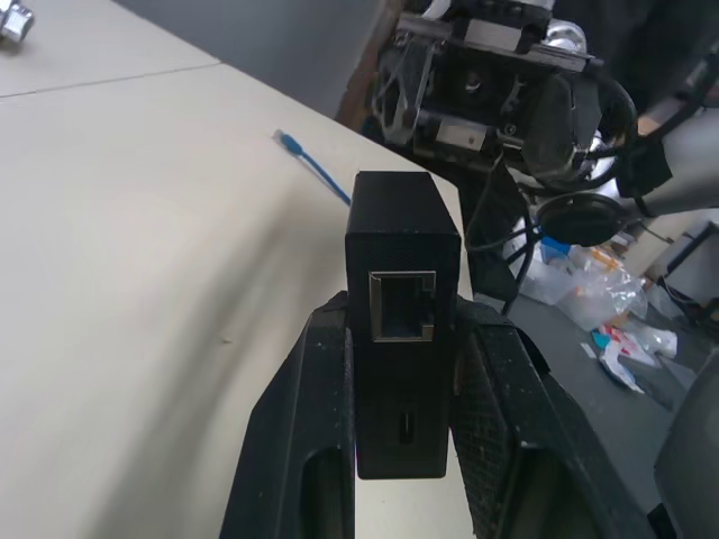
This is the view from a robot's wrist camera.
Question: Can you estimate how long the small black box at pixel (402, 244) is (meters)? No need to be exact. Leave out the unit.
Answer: 0.07

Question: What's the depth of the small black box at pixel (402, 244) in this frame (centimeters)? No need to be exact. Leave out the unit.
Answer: 7

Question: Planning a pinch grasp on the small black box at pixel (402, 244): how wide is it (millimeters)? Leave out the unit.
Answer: 18

